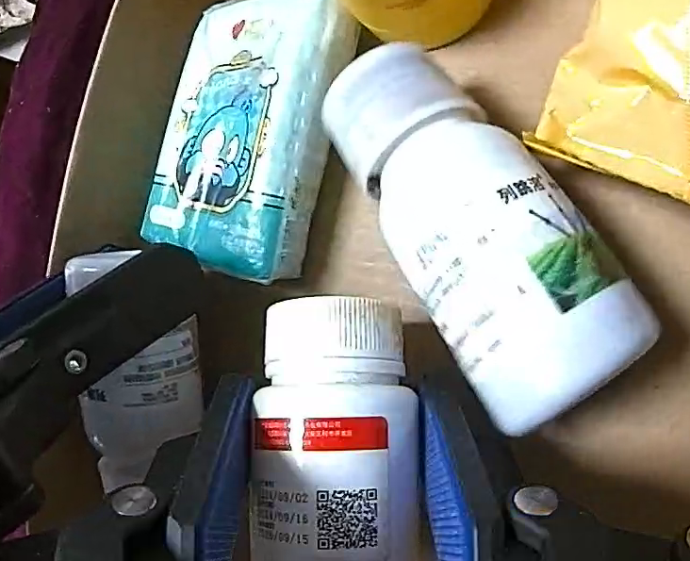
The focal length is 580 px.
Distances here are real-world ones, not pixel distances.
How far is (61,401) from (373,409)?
0.071 meters

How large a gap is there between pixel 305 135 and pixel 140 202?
6.1 centimetres

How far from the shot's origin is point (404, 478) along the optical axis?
3.98 inches

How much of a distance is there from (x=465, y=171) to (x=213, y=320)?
0.290 ft

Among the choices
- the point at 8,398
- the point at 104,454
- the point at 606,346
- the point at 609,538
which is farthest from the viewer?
the point at 104,454

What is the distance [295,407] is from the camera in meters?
0.100

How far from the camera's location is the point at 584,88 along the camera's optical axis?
10.2 centimetres

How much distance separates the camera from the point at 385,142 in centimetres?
10.9

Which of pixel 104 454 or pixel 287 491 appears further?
pixel 104 454

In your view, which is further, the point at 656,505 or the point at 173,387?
the point at 173,387

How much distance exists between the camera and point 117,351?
0.391 feet

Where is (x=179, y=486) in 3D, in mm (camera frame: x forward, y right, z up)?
(83, -25, -32)

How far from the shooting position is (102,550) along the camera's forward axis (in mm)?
65

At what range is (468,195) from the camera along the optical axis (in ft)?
0.323

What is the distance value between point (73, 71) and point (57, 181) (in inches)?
1.76

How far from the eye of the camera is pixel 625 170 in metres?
0.098

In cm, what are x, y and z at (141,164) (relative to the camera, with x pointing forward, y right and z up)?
(16.0, -6.0, 3.4)

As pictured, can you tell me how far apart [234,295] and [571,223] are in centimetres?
9.3

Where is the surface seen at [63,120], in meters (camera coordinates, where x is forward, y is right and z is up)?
(0.194, -0.106, 0.060)

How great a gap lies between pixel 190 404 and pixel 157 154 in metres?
0.075

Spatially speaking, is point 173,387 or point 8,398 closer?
point 8,398

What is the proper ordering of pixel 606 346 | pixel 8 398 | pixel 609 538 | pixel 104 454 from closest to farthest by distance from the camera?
pixel 609 538
pixel 606 346
pixel 8 398
pixel 104 454

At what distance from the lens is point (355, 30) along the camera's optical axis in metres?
0.135
